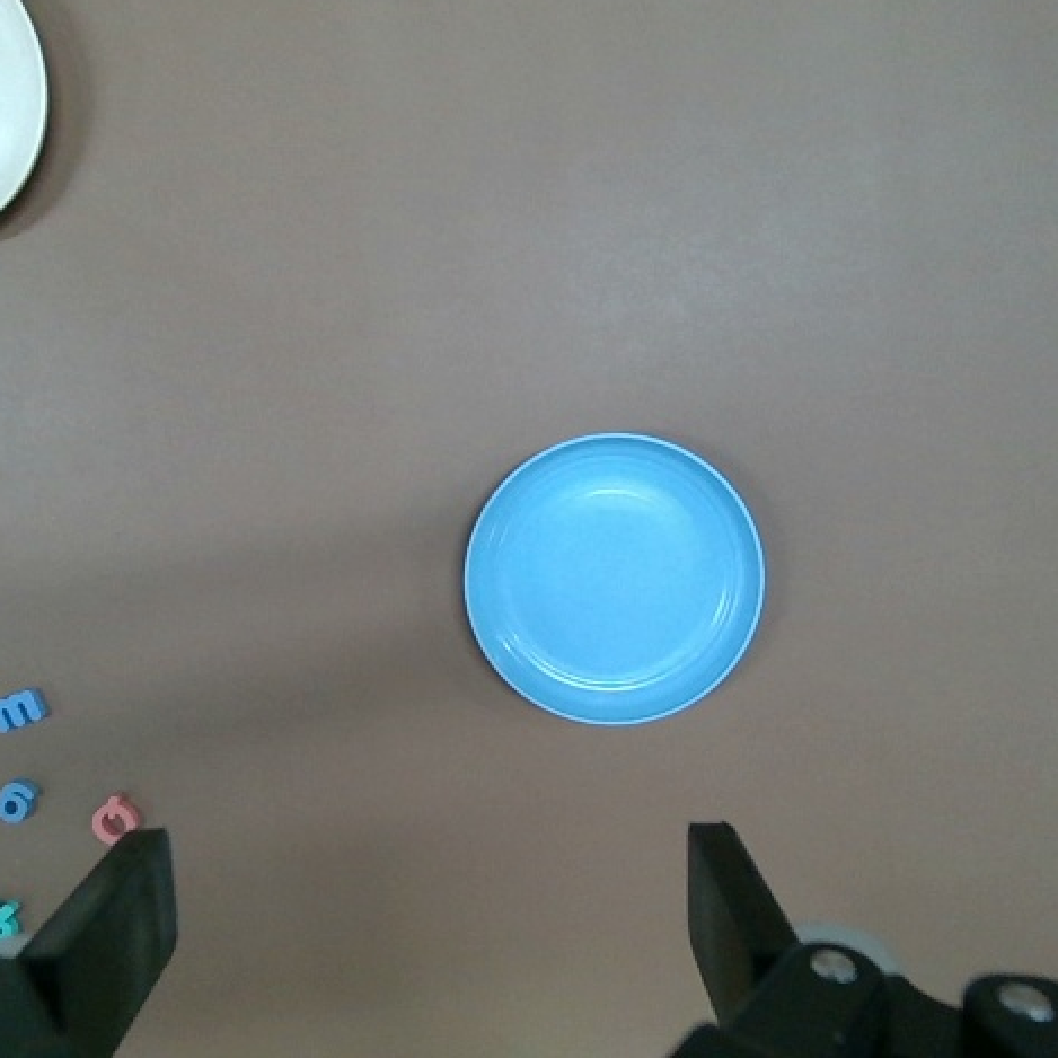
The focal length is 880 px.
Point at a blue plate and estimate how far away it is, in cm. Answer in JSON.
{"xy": [612, 560], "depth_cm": 59.6}
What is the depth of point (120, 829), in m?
0.646
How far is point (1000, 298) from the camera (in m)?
0.560
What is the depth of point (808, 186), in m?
0.556
